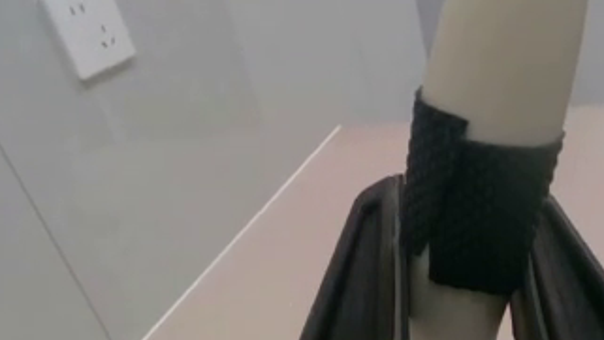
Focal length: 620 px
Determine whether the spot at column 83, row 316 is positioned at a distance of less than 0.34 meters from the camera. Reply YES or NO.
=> NO
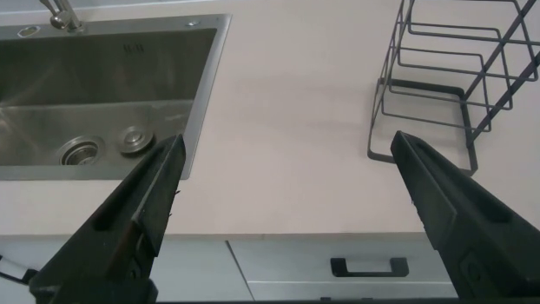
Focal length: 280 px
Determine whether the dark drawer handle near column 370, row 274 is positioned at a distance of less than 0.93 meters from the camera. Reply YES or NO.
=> YES
